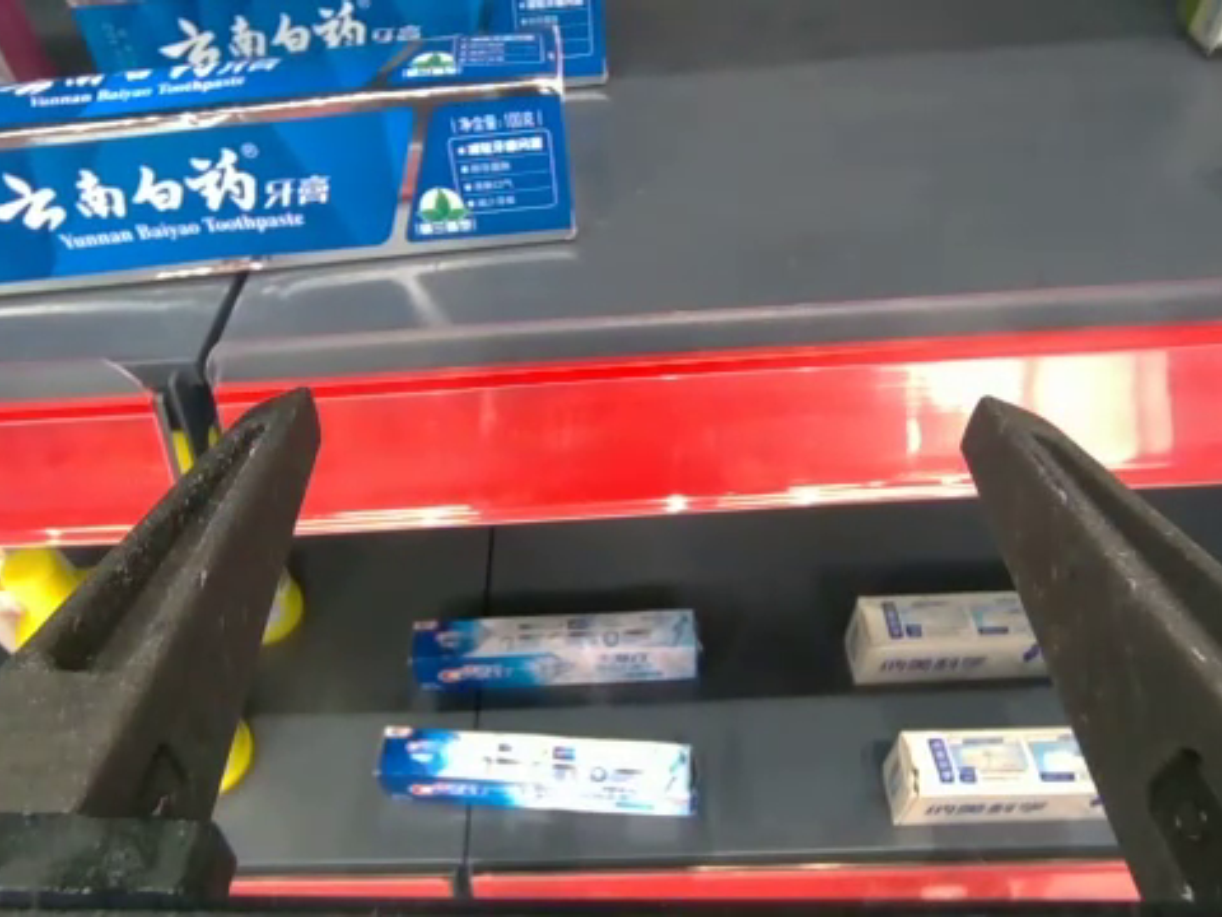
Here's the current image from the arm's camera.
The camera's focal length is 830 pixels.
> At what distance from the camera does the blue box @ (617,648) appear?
Depth: 60.0 cm.
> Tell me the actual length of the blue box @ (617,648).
Probably 20.8 cm.
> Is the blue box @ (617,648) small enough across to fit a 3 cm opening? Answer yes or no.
no
